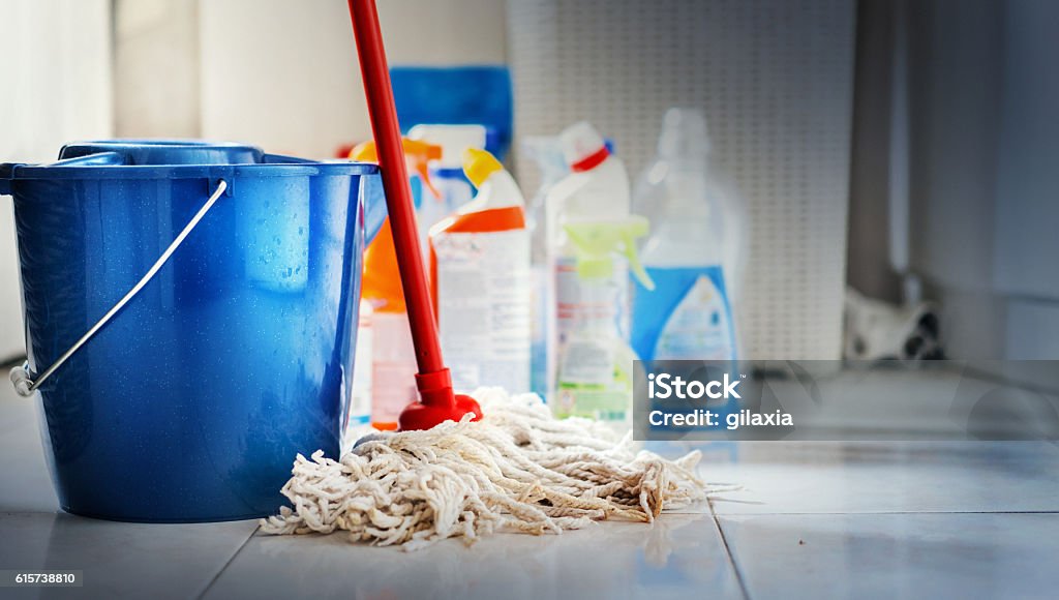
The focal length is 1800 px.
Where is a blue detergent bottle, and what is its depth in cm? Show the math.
Location: (687, 250)
Edges: (685, 111), (687, 358)
Size in the image = sqrt((687 - 685)**2 + (358 - 111)**2) = 247 px
Physical size ~ 23.8 cm
Distance from the camera = focal length * physical size / size in the image = 1800 * 23.8 / 247 = 173.4 cm
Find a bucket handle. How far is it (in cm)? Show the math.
Location: (24, 370)
Edges: (19, 393), (227, 187)
Size in the image = sqrt((227 - 19)**2 + (393 - 187)**2) = 293 px
Physical size ~ 22.1 cm
Distance from the camera = focal length * physical size / size in the image = 1800 * 22.1 / 293 = 135.8 cm
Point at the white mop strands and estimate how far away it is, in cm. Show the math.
Location: (483, 478)
Edges: (261, 522), (696, 462)
Size in the image = sqrt((696 - 261)**2 + (522 - 462)**2) = 439 px
Physical size ~ 33.9 cm
Distance from the camera = focal length * physical size / size in the image = 1800 * 33.9 / 439 = 139.0 cm
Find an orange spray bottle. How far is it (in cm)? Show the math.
Location: (390, 304)
Edges: (384, 429), (402, 139)
Size in the image = sqrt((402 - 384)**2 + (429 - 139)**2) = 291 px
Physical size ~ 26.9 cm
Distance from the camera = focal length * physical size / size in the image = 1800 * 26.9 / 291 = 166.4 cm
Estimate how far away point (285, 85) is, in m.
1.948
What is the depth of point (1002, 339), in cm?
194.3
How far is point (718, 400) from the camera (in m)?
1.707
